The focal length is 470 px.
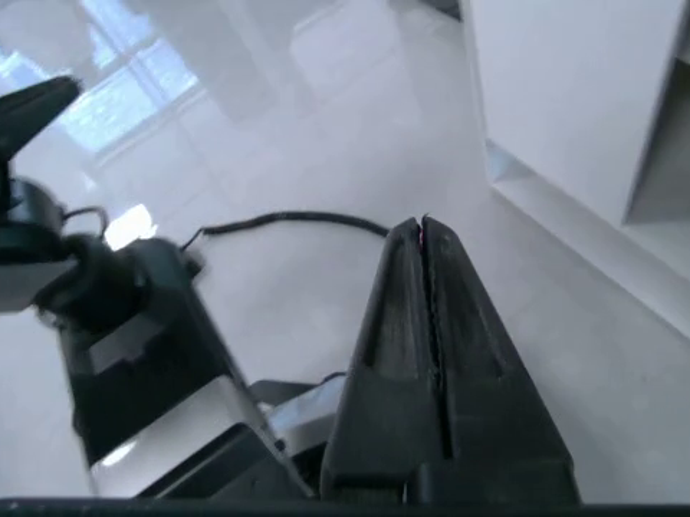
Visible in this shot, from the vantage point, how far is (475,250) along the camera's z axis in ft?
2.877

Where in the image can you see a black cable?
(289, 216)

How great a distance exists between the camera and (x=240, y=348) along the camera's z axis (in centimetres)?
97.2

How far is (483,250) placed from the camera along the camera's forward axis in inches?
34.00

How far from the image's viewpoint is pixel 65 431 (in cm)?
98.8
